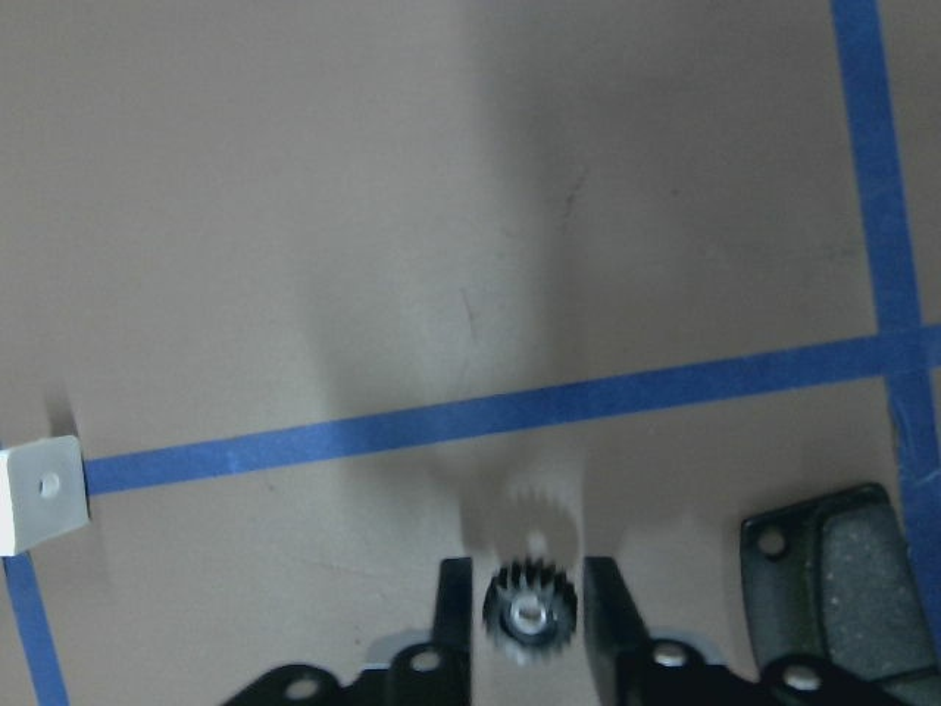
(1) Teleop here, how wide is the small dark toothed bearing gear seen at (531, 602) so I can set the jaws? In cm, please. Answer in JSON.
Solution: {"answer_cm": 2.2}
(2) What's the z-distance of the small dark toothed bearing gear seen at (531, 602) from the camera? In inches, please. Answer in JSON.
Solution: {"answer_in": 6.3}
